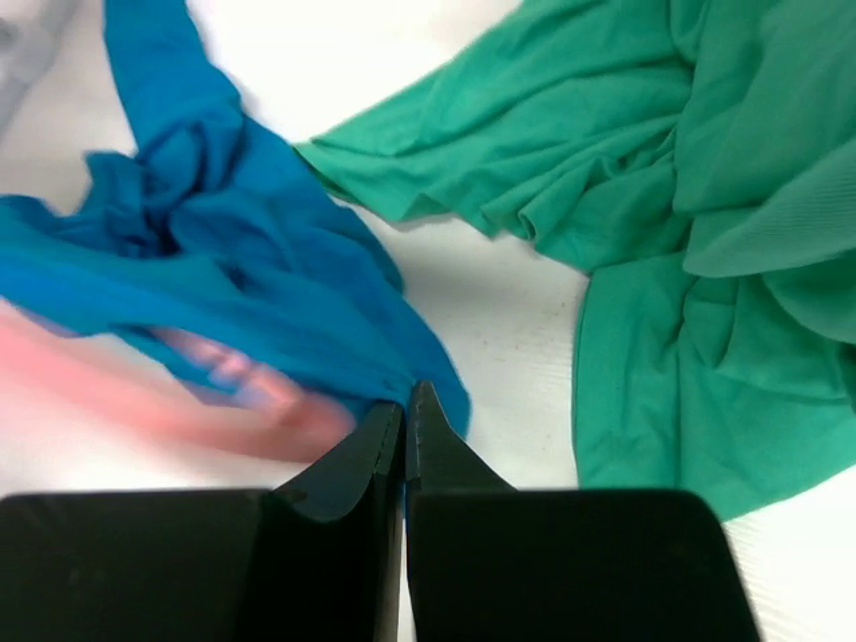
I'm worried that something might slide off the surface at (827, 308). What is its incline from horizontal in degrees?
78
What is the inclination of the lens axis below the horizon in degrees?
67
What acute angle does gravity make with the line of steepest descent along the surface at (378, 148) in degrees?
85
